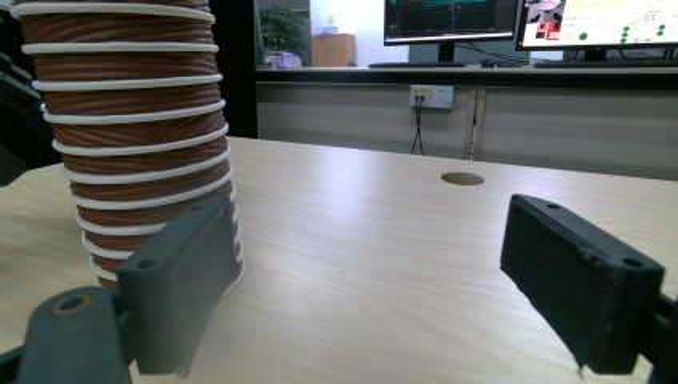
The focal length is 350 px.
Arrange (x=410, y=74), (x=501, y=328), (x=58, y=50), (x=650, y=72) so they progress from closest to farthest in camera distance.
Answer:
(x=58, y=50) < (x=501, y=328) < (x=650, y=72) < (x=410, y=74)

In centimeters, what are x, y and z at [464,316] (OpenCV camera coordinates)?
(7.1, 7.0, 19.4)

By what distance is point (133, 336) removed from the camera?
2.67 inches

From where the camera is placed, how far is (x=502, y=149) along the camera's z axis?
1332 mm

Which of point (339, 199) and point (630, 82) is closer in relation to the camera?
point (339, 199)

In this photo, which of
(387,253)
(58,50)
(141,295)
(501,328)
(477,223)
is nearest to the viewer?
(141,295)

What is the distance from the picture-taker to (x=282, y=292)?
0.717 ft

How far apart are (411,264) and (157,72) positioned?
0.627ft

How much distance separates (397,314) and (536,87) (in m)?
1.240

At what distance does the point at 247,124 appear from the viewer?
4.633 feet

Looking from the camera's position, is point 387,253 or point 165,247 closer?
point 165,247

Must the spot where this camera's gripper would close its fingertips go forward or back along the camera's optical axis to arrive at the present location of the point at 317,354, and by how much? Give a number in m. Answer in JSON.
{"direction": "forward", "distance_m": 0.059}

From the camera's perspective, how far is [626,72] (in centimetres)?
104.4

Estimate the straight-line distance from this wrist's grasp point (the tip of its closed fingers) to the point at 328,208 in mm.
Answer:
227

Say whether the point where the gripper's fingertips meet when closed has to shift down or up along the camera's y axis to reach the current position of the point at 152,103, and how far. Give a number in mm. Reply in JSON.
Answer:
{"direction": "up", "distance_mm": 47}

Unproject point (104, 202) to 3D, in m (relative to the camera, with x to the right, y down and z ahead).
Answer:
(-0.113, 0.005, 0.166)

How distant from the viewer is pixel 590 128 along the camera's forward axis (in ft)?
3.830

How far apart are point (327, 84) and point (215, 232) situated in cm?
153.4

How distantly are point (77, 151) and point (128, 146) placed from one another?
0.023 metres

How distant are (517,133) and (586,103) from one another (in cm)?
22.6

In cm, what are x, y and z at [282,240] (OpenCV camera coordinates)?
(-4.5, 4.0, 28.1)

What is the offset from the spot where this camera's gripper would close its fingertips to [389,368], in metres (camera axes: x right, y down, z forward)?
(0.015, 0.077, 0.050)

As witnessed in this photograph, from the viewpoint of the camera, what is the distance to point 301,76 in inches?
60.39

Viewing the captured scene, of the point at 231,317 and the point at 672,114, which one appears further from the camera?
the point at 672,114

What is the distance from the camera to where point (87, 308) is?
0.198 ft

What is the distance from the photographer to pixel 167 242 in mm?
75

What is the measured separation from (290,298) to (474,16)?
170.2 cm
